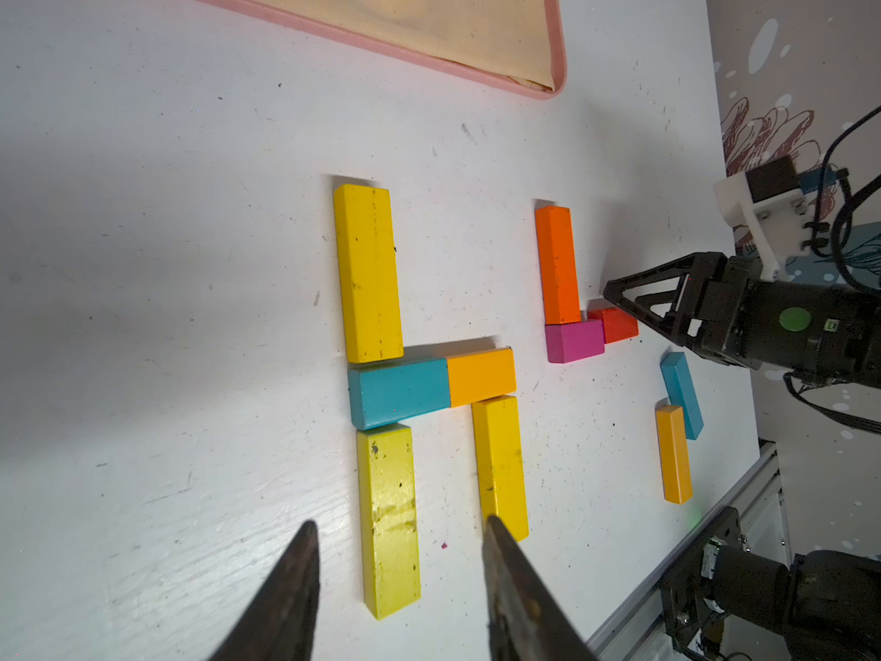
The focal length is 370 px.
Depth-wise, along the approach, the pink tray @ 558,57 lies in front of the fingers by thirty-one centimetres.
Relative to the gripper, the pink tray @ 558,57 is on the right.
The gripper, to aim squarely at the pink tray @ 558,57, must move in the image up.
